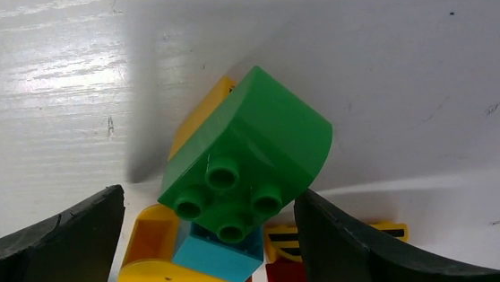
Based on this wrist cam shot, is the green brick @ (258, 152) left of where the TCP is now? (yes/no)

No.

